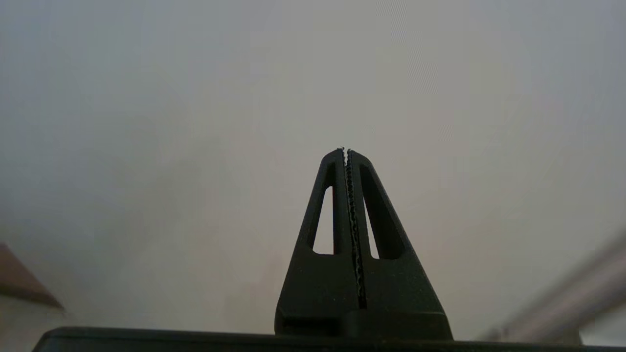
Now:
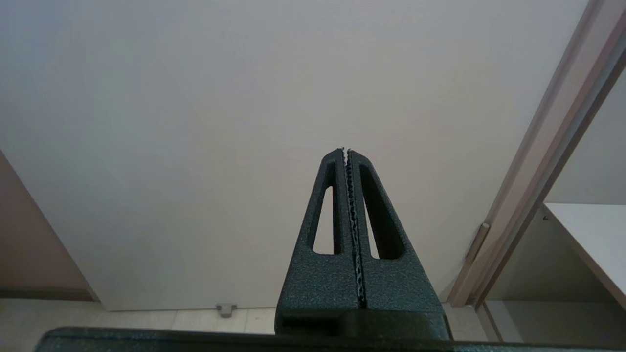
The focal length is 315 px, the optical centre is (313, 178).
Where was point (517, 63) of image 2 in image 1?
[603, 222]
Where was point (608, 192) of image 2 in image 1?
out of view
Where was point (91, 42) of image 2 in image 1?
[43, 110]
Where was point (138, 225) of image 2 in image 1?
[110, 275]
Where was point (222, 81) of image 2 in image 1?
[209, 175]
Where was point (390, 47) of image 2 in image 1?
[434, 179]
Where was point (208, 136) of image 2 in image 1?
[189, 220]
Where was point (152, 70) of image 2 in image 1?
[121, 150]
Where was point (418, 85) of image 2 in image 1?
[461, 220]
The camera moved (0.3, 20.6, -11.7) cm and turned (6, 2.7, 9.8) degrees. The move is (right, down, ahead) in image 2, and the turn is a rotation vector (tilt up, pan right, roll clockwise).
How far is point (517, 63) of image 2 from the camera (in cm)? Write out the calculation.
Match in image 1: (603, 222)
Lens distortion: small
Corrected for the turn = (603, 222) rotated by (-6, -2.7, -9.8) degrees = (586, 206)
Shift in y = 206 - 63 = 143 px
Pixels from centre = 206 - 178 = 28 px
Depth = (focal length * move down - pixels from centre * move ahead) / shift = (315 * 20.6 - 28 * (-11.7)) / 143 = (6489 - (-327.6)) / 143 = 6816.6 / 143 = 47.7 cm
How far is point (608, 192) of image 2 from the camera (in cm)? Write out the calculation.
Match in image 1: out of view, so can't triangulate
Estimated depth ≈ 60.1 cm
